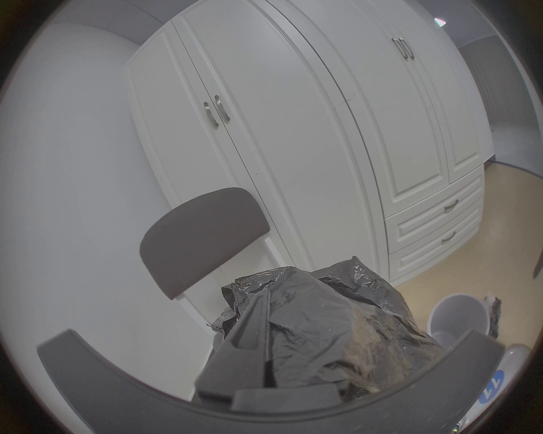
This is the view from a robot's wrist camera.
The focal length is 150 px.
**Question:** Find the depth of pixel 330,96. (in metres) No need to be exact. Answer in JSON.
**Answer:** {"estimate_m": 0.36}

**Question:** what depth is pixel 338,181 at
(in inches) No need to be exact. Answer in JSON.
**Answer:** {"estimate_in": 18}

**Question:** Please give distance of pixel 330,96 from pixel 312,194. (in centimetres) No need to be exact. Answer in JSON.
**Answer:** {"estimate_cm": 34}

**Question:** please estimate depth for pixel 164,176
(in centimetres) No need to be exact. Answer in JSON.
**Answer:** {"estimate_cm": 54}

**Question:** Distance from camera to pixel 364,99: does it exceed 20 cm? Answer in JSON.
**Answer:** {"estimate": true}

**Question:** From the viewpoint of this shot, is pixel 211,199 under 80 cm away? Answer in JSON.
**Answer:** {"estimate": true}

